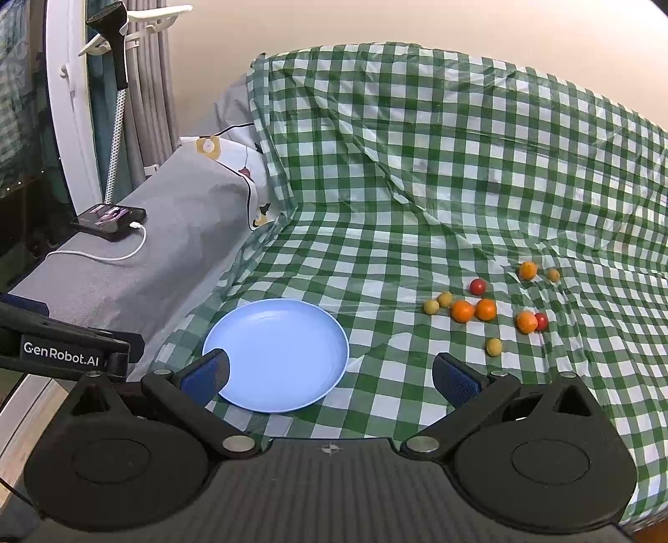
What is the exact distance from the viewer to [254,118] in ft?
2.115

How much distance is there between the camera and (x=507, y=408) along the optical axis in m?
0.073

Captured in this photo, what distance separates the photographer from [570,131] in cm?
52.2

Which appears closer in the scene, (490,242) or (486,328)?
(486,328)

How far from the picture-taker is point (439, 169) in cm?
65.3

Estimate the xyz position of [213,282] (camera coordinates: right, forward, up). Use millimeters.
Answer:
(-216, 547, -4)

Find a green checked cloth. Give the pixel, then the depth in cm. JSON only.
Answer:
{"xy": [417, 176], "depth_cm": 67.0}

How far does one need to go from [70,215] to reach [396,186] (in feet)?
3.935

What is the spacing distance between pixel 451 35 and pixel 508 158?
1.217ft

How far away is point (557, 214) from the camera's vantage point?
2.001ft

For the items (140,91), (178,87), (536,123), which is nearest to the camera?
(536,123)

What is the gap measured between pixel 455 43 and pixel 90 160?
120.5cm

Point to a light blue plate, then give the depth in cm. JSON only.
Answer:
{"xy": [275, 353], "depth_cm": 42.2}

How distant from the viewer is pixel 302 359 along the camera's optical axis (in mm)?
415

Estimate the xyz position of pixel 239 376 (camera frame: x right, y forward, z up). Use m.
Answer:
(-0.121, 0.384, -0.126)

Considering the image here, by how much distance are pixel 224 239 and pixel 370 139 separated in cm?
38.6

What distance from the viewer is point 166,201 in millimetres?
468

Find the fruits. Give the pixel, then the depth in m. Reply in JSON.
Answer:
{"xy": [486, 309], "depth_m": 0.467}

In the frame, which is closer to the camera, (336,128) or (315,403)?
(315,403)

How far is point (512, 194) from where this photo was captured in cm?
63.1
